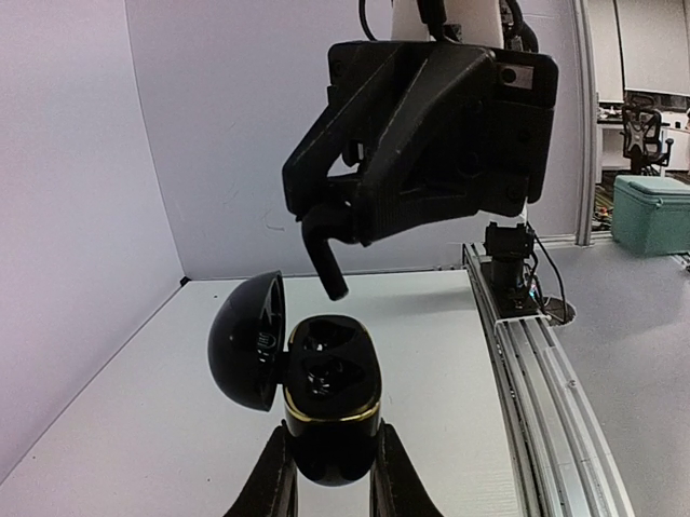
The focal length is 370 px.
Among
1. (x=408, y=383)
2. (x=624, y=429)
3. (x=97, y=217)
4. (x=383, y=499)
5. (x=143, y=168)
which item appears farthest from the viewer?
(x=143, y=168)

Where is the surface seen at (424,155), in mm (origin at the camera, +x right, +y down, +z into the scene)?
(30, -38, 130)

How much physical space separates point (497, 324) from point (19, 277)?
2.678ft

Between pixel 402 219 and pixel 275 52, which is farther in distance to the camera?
pixel 275 52

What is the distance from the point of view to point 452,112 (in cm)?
10.1

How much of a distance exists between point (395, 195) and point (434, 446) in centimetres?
39.5

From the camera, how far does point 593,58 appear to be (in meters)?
0.593

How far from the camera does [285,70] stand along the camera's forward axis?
0.714 metres

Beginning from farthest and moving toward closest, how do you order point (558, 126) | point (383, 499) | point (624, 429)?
point (558, 126) → point (624, 429) → point (383, 499)

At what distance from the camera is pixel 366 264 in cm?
87.8

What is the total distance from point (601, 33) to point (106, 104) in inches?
195.91

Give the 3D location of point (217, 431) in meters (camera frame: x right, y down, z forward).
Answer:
(-0.176, 0.241, 0.451)

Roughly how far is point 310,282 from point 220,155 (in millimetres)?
368

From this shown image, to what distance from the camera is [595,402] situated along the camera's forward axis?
0.380 meters

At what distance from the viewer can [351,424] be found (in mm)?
79

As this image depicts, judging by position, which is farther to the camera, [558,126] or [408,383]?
[558,126]

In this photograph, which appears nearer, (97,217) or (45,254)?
(45,254)

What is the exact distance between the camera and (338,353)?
0.305 ft

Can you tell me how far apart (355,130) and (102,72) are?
0.836 meters

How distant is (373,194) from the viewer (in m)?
0.086

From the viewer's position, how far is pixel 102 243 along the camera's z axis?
658 millimetres

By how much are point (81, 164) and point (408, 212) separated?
2.487 feet

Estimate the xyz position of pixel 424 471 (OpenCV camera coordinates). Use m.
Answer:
(0.091, 0.240, 0.361)
